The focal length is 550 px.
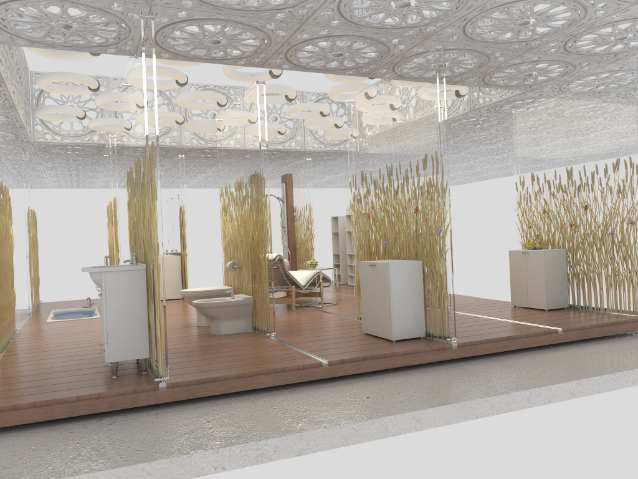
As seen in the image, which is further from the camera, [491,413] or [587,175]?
[587,175]

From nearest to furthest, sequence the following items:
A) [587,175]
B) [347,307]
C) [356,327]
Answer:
[356,327] → [587,175] → [347,307]

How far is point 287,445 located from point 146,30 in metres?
3.11

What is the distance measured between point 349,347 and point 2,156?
418 centimetres

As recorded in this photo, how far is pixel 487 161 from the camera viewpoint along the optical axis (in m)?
14.2

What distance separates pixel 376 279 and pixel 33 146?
7342mm

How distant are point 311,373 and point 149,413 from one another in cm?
121

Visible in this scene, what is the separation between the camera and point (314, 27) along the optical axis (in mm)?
4808

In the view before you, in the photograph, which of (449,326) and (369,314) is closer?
(449,326)

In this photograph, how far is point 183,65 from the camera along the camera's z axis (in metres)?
6.26

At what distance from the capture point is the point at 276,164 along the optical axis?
13062mm

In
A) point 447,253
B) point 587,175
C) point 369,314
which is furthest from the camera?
point 587,175

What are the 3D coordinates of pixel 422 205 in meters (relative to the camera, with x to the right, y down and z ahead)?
(0.96, -0.32, 5.17)

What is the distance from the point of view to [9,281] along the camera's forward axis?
5.94 m

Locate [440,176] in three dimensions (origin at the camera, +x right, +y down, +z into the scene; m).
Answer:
(1.07, -0.55, 4.90)

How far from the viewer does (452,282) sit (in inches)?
193

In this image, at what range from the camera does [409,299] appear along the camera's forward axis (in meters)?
5.12

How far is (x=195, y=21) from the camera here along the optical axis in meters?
4.53

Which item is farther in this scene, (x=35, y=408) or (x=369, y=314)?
(x=369, y=314)

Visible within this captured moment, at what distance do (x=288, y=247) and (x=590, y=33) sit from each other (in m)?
7.55

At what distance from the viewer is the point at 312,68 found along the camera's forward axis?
5884mm

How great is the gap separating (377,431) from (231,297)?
301cm

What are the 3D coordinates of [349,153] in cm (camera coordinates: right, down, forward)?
(36, -101, 649)
